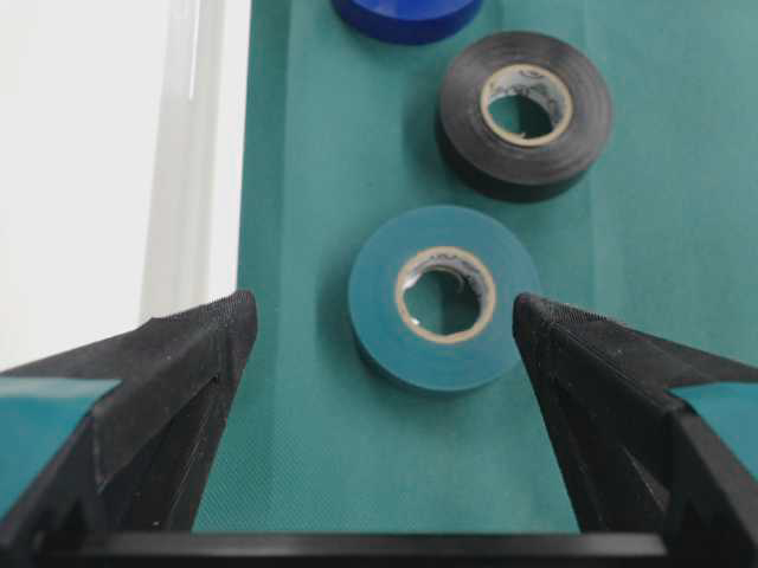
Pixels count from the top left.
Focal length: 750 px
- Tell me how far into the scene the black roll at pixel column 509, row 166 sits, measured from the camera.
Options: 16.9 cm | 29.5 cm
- 29.5 cm
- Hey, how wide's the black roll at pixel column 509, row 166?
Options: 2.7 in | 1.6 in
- 2.7 in
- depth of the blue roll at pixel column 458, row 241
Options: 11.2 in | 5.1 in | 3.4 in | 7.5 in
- 11.2 in
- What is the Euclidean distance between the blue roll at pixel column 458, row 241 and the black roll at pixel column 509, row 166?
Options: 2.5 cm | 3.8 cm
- 3.8 cm
